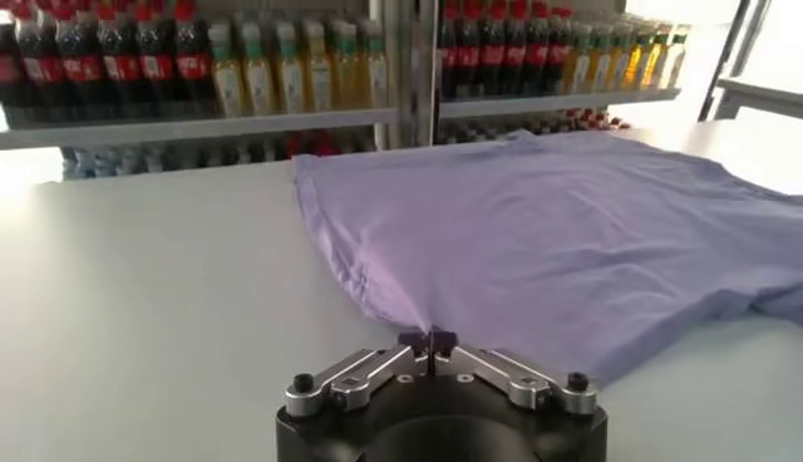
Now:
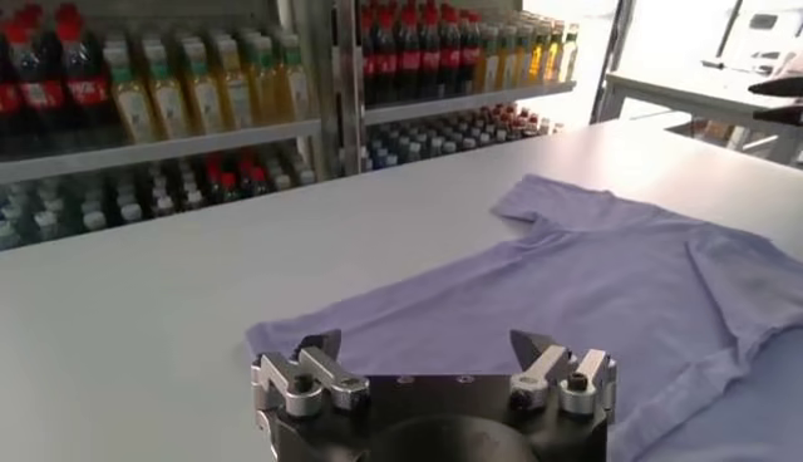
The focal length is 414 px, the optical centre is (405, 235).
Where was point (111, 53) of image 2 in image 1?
[214, 33]
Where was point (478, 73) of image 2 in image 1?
[566, 73]
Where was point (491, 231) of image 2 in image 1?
[546, 207]
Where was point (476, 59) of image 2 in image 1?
[564, 58]
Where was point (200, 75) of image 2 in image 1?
[288, 57]
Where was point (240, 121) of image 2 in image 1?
[320, 103]
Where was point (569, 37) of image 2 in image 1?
[675, 38]
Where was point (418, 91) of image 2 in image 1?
[499, 87]
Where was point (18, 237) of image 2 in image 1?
hidden
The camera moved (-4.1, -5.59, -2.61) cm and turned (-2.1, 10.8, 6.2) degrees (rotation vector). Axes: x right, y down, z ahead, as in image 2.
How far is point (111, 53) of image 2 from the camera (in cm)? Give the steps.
Same point in image 1: (214, 33)
Lens distortion: small
Without the rotation = (214, 33) rotated by (2.1, -10.8, -6.2) degrees = (78, 17)
Parallax in y = 17 − 53 = -36 px
Pixels from centre = 17 − 235 = -218 px
Depth = (focal length × move down − pixels from centre × move ahead) / parallax = (414 × (-5.59) − (-218) × (-2.61)) / (-36) = (-2314.26 − 568.98) / (-36) = -2883.24 / (-36) = 80.1 cm
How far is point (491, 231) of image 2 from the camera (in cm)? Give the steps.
Same point in image 1: (546, 207)
Lens distortion: small
Without the rotation = (546, 207) rotated by (2.1, -10.8, -6.2) degrees = (459, 183)
Parallax in y = 183 − 231 = -48 px
Pixels from centre = 183 − 235 = -52 px
Depth = (focal length × move down − pixels from centre × move ahead) / parallax = (414 × (-5.59) − (-52) × (-2.61)) / (-48) = (-2314.26 − 135.72) / (-48) = -2449.98 / (-48) = 51.0 cm
